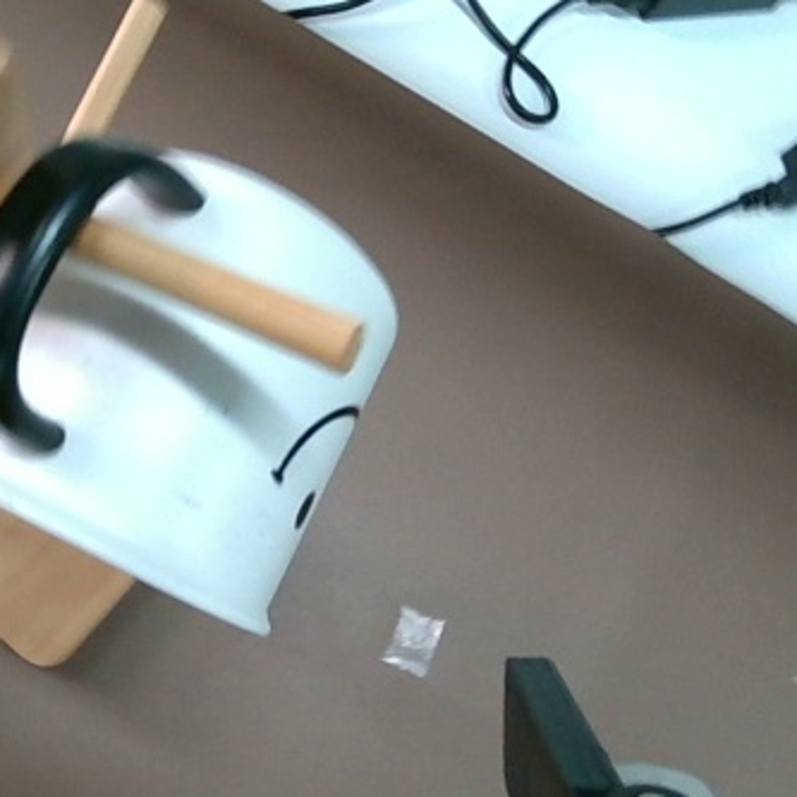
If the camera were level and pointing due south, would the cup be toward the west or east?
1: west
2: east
2
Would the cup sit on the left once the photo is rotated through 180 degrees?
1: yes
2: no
2
